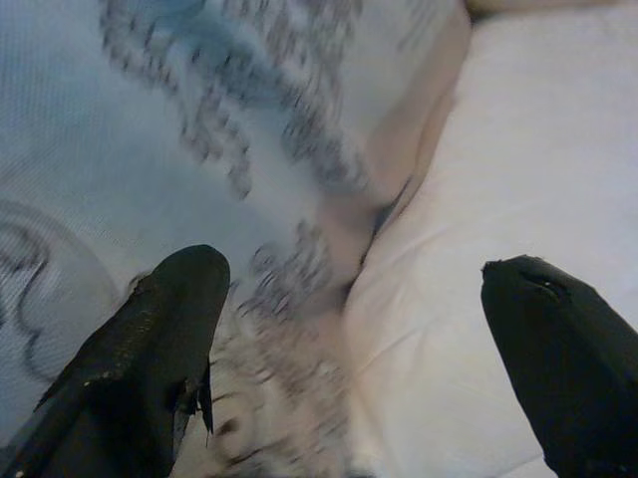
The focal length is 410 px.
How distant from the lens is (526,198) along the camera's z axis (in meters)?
0.442

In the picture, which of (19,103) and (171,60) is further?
(171,60)

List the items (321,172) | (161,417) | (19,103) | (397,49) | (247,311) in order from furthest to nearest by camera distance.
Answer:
(397,49), (321,172), (247,311), (19,103), (161,417)

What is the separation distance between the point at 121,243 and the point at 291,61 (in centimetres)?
21.0

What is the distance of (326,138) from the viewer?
1.151 feet

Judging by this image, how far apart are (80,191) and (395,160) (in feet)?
1.316

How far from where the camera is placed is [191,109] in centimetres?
22.4

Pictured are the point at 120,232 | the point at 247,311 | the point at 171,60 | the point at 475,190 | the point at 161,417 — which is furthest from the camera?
the point at 475,190

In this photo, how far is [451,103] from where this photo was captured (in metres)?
0.674

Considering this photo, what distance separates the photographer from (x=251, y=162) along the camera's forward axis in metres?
0.268

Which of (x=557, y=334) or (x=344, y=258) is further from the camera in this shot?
(x=344, y=258)

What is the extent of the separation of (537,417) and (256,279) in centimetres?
21.0

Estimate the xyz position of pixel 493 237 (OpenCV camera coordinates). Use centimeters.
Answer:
(17.3, -0.1, 40.7)

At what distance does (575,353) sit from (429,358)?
26.8cm

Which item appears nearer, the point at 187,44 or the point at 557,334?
the point at 557,334

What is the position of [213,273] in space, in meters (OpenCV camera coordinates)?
(-0.025, 0.008, 0.094)

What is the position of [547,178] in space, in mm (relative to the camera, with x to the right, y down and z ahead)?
(258, -69, 462)

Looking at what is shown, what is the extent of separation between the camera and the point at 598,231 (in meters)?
0.383

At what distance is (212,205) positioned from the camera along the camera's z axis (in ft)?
0.775

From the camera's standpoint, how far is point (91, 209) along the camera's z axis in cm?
17.0

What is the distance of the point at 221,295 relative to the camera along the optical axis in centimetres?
10.0

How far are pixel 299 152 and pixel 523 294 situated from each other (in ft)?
0.829

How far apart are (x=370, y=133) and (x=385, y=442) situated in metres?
0.320
